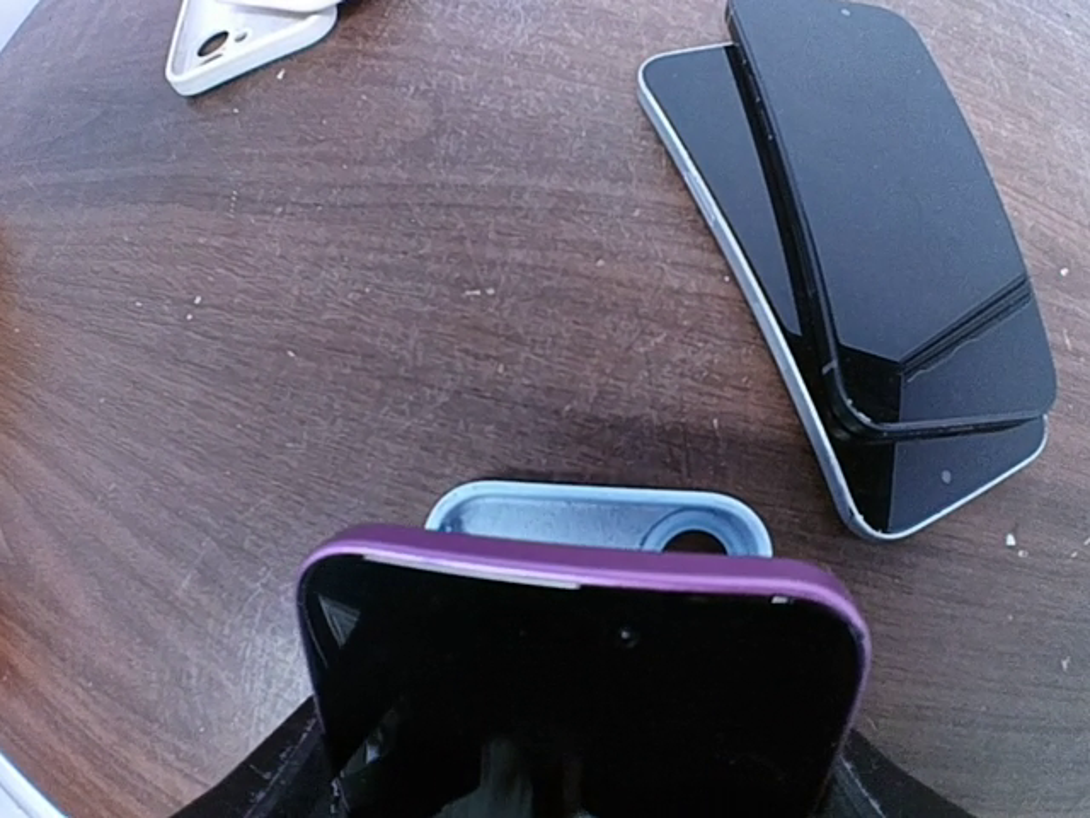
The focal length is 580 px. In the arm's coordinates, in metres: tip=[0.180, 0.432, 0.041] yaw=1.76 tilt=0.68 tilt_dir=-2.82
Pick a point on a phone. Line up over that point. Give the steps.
Phone: at (634, 682)
Where the gripper would land: (562, 714)
Offset right in the picture ≈ 0.013 m
Offset up in the picture ≈ 0.014 m
Picture right, in the arm's axes = (cos(yaw), sin(yaw)) = (cos(1.76), sin(1.76)) = (-0.188, 0.982)
Picture up, in the arm's axes = (-sin(yaw), cos(yaw)) = (-0.982, -0.188)
Move = offset right * picture right + offset up * picture up = 0.013 * (-0.188, 0.982) + 0.014 * (-0.982, -0.188) = (-0.016, 0.010) m
Goal = tip + move = (0.180, 0.432) + (-0.016, 0.010) = (0.164, 0.442) m
Distance to move = sqrt((-0.016)^2 + 0.010^2) = 0.019 m
Lined up to begin with (within 0.02 m)? 0.019 < 0.02, so yes
